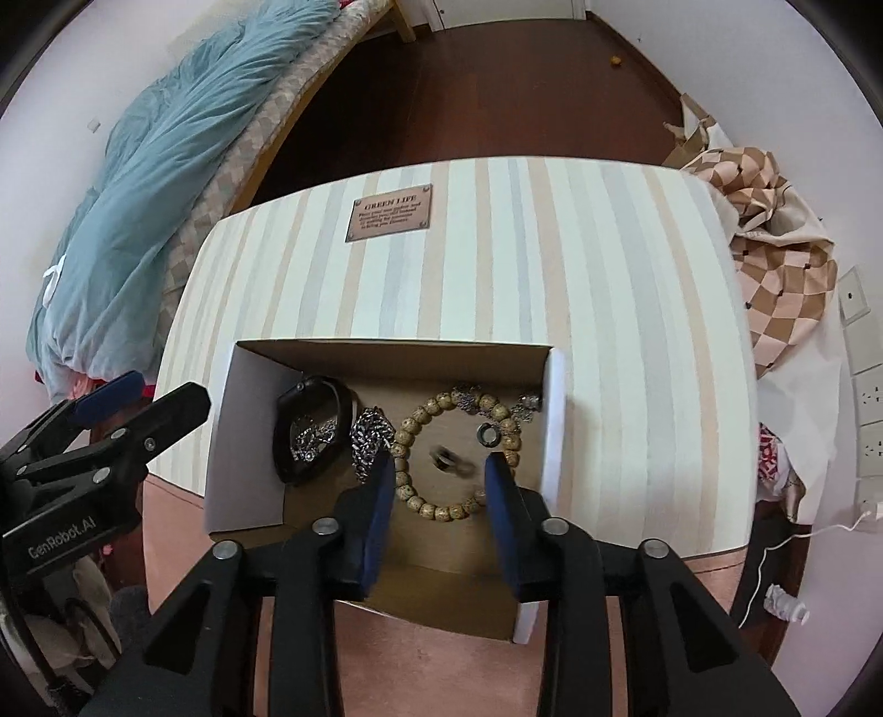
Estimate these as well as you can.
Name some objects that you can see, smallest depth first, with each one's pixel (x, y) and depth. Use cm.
- open cardboard box: [447, 576], 17.1 cm
- dark ring: [444, 459], 19.6 cm
- beaded bracelet: [404, 438], 19.9 cm
- black wristband: [311, 392], 20.1 cm
- silver metal chain: [372, 431], 20.5 cm
- silver metal chain: [307, 438], 22.1 cm

